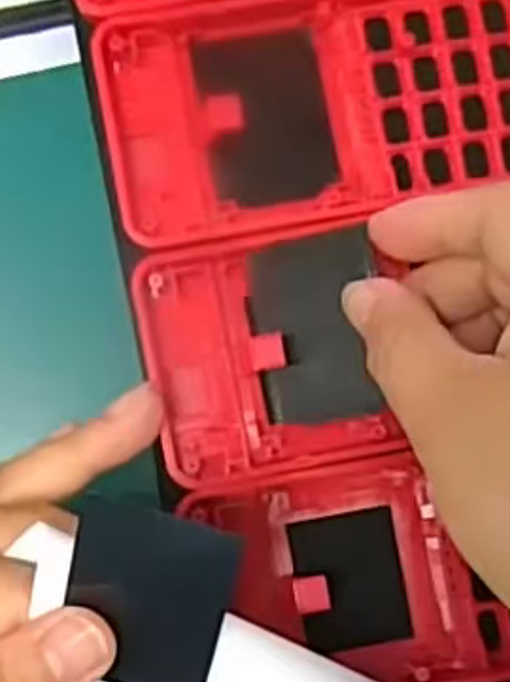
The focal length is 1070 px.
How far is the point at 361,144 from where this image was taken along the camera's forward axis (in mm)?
295

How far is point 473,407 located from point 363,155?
0.100 m

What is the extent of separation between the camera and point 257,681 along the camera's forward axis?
0.237 metres

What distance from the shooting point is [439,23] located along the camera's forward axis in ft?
0.989

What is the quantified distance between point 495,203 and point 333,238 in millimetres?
61

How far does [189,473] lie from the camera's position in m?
0.272

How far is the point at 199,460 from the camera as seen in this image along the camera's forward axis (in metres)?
0.276

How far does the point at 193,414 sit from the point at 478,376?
0.087m

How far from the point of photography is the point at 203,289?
0.934 ft

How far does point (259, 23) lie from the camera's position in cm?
30.0

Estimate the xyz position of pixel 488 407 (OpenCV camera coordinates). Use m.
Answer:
(0.048, 0.014, 0.217)

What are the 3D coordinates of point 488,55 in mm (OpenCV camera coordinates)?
(65, -79, 300)

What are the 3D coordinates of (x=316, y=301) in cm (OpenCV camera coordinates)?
(1.6, -1.0, 28.7)

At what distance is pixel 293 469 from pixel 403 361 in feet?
0.187

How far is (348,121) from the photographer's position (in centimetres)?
29.7

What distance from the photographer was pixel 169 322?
0.924ft

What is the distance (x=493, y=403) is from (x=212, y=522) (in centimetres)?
8.7

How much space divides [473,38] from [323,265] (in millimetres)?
78
